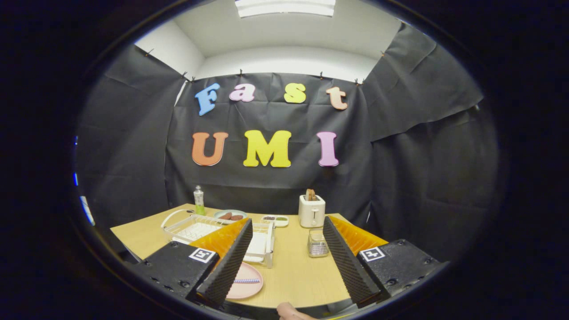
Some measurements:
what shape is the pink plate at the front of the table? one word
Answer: Round
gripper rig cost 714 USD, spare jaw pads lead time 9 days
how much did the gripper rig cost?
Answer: The gripper rig cost 714 USD.
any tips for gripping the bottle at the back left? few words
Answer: Grip gently mid-body, keep upright
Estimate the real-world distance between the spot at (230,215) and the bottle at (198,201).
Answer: They're about 8.6 in apart.
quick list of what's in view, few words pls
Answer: Wall letters, bottle, toaster, pink plate, white basket, table, gripper jaws
